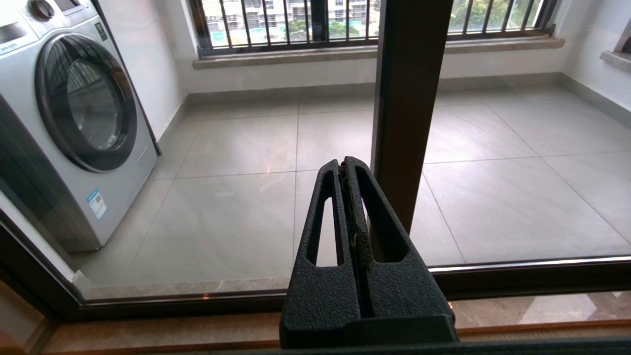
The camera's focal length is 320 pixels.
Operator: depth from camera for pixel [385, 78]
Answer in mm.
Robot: 488 millimetres
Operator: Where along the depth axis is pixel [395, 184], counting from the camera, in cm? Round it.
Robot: 61 centimetres
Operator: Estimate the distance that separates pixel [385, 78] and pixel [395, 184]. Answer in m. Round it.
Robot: 0.21 metres
